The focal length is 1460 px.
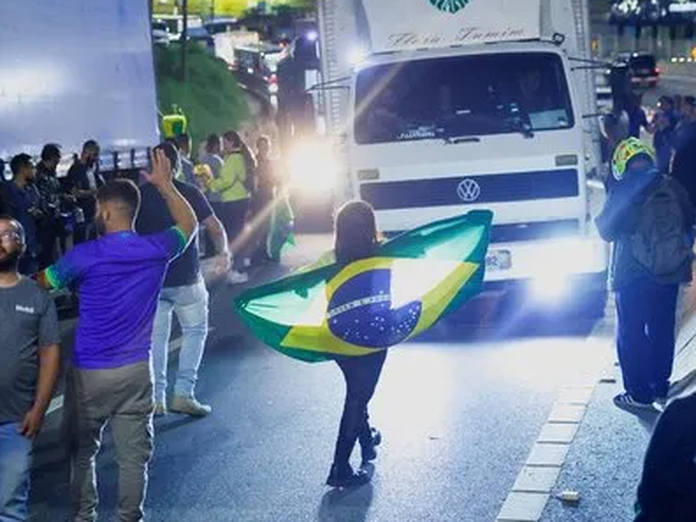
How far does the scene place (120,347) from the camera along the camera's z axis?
698 centimetres

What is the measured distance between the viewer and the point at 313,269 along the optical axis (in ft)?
28.5

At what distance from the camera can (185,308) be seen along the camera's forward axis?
10218 millimetres

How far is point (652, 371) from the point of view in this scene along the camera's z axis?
32.4 ft

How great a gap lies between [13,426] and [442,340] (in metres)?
6.94

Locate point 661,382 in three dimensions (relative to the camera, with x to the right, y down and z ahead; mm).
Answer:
(2123, 821, 9949)

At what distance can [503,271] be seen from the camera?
13448mm

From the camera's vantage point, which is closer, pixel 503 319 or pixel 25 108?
pixel 503 319

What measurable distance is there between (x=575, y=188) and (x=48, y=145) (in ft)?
22.8

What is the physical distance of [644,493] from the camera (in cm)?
382

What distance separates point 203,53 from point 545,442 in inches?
1937

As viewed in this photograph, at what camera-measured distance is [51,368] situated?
648 centimetres

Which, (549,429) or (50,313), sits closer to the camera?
(50,313)

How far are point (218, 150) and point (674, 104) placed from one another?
9.22 m

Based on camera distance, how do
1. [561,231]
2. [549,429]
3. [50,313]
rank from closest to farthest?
[50,313]
[549,429]
[561,231]

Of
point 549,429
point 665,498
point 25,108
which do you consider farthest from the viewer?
point 25,108

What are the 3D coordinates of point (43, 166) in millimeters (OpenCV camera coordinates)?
(-3503, -1091, 16671)

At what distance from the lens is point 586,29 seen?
14.9 m

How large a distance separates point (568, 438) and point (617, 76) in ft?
22.3

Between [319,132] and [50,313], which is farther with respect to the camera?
[319,132]

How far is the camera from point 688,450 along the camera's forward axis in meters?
3.72

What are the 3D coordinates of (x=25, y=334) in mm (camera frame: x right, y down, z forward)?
(-1421, 325, 6392)

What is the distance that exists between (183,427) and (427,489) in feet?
7.53
